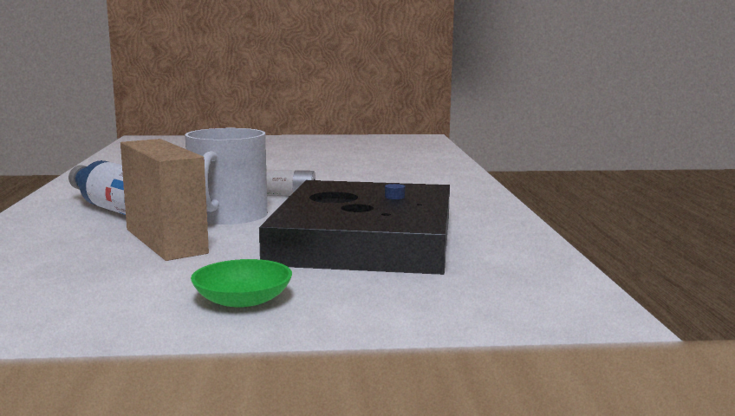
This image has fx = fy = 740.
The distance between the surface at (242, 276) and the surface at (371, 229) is 12.2 centimeters.
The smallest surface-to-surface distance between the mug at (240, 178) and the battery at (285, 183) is 4.2 centimeters.
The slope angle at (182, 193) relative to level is 90°.
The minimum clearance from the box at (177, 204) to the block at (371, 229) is 5.8 centimeters.
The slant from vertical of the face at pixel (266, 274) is 40°.
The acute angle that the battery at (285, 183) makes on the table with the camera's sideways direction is 5°.
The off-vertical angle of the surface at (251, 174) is 0°.
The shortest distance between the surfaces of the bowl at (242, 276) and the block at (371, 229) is 4.2 centimeters.
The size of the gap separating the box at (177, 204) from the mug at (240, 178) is 2.0 centimeters.
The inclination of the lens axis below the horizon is 14°.
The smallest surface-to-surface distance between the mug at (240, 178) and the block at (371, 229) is 4.0 centimeters.
